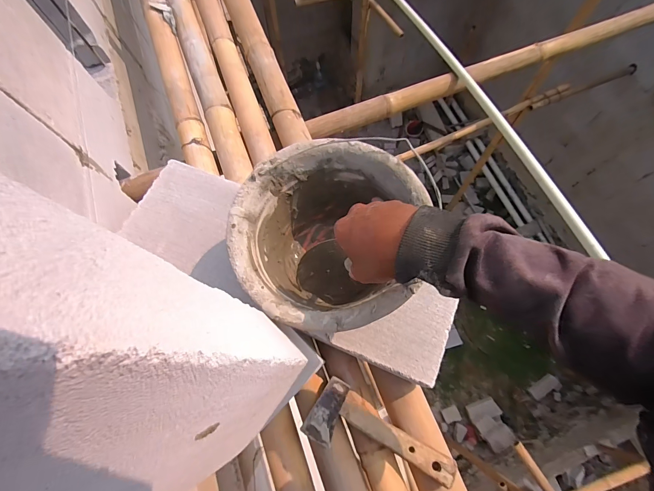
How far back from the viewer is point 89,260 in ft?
0.337

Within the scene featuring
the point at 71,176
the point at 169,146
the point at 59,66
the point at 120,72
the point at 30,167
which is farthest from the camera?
the point at 169,146

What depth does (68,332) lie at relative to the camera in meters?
0.068

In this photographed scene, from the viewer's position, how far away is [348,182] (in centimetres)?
48.8

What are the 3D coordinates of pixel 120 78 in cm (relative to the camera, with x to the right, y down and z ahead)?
(-62.8, -50.9, 98.1)

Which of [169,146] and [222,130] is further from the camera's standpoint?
[169,146]

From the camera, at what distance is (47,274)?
78mm

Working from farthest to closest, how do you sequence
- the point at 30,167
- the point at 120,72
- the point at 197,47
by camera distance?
the point at 120,72 > the point at 197,47 > the point at 30,167

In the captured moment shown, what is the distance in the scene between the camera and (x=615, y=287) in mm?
218

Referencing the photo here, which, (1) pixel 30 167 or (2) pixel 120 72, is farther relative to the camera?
(2) pixel 120 72

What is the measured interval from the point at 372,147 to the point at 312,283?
0.224 metres

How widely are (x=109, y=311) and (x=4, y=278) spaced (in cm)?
2.6

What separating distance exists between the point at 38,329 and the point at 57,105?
2.463 feet

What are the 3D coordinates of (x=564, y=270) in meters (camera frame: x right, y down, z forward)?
(0.174, 0.018, 0.231)

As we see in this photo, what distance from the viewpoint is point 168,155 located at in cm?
114.1

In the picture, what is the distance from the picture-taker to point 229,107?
0.784 metres

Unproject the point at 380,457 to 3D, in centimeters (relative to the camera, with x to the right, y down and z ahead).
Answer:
(8.6, 34.1, 52.0)

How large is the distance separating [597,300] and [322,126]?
0.749 m

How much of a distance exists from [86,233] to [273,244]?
37.4cm

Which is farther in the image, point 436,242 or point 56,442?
point 436,242

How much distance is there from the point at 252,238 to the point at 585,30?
1163 mm

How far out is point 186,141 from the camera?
2.427 ft

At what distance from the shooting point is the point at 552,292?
222 mm
